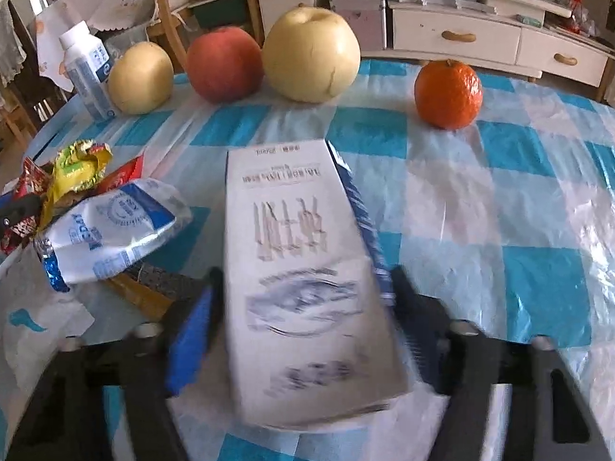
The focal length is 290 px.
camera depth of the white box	10cm
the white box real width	5cm
